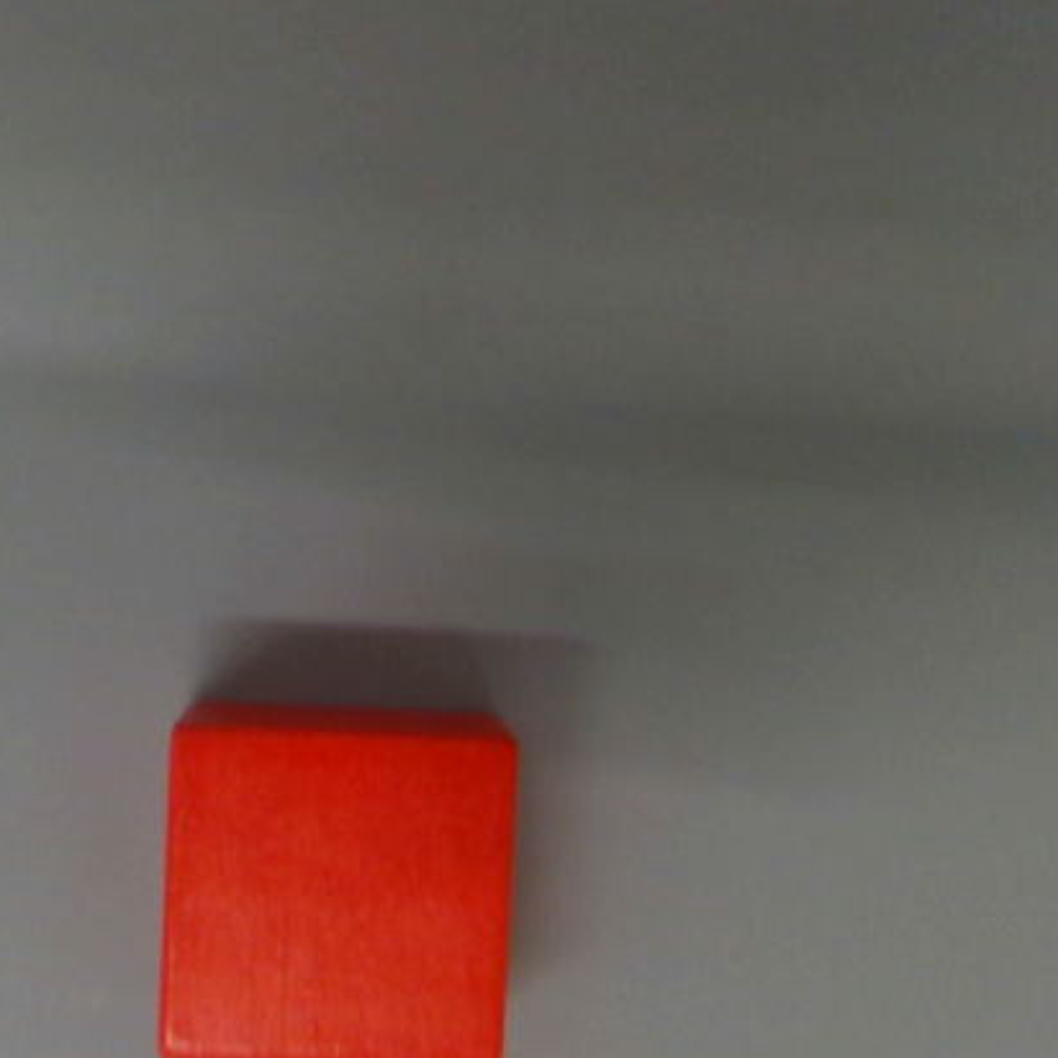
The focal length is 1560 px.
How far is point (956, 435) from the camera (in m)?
0.215
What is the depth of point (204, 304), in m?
0.212
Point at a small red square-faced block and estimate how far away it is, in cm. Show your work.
Location: (340, 838)
Opposite edges: (168, 881), (509, 894)
Size in pixels = √((509 - 168)² + (894 - 881)²) = 341 px
Physical size ≈ 4.3 cm
Depth = focal length · physical size / size in pixels = 1560 · 4.3 / 341 = 19.7 cm
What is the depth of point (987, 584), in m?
0.217
